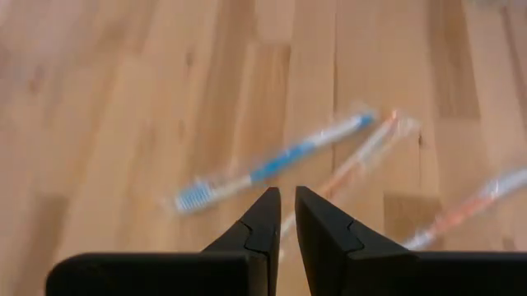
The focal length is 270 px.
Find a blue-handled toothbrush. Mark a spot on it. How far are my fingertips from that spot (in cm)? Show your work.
Where the fingertips would meet: pixel (289, 197), depth ≈ 11.0 cm
Blue-handled toothbrush: pixel (202, 194), depth ≈ 22.3 cm
Forward = object depth − fingertip depth = 22.3 − 11.0 = 11.3 cm
Right of the fingertips ≈ -6.3 cm
Down from the fingertips ≈ 1.8 cm
Distance = √(forward² + right² + down²) = √(11.3² + (-6.3)² + 1.8²) = 13.1 cm
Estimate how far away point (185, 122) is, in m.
0.251
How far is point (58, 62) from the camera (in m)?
0.280
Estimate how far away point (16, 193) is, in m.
0.237
